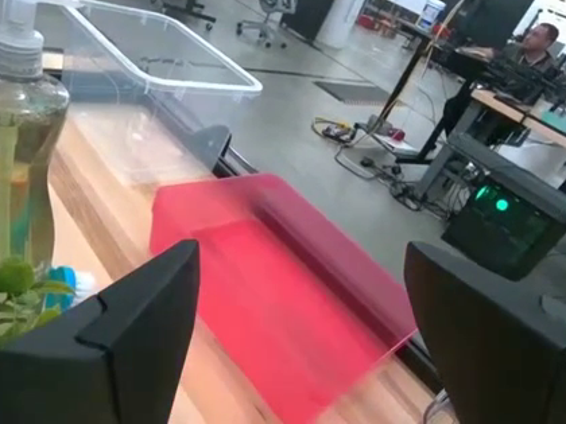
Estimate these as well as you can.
Relative to the hand, does the bottle fall on the left or right? left
What's the remaining forward stroke to the bottle (centimetres)? Digits only. 13.4
